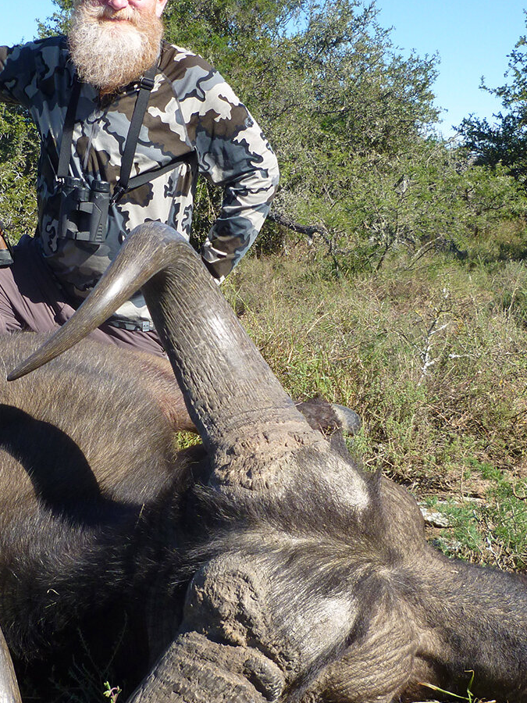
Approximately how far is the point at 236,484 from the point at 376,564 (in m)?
0.44

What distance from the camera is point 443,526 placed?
3.75m

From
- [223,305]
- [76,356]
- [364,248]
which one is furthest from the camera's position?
[364,248]

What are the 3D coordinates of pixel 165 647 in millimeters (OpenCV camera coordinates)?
(-264, 801, 2300)

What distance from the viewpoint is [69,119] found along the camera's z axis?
4.73 m

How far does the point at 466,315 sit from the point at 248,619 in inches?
222

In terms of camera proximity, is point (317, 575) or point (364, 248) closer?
point (317, 575)

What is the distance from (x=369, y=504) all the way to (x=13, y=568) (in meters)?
1.07

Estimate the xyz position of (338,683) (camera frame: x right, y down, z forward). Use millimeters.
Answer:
(197, 874, 2254)

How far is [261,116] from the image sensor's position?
12.7 m

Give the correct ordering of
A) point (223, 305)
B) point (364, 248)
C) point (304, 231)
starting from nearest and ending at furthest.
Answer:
point (223, 305), point (304, 231), point (364, 248)

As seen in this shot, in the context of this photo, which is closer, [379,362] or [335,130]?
[379,362]

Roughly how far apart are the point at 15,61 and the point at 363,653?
412 centimetres

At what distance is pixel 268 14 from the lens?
50.7 feet

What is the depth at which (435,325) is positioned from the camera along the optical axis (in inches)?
242

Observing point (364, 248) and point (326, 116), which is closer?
point (364, 248)

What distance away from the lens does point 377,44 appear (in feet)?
71.7

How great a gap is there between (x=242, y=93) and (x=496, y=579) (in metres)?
10.7

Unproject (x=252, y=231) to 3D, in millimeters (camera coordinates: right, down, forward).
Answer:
(-66, -685, 4983)

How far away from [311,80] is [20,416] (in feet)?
51.4

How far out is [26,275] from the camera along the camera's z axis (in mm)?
4839

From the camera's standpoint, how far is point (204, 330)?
253 cm

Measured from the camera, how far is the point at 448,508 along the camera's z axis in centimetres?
359
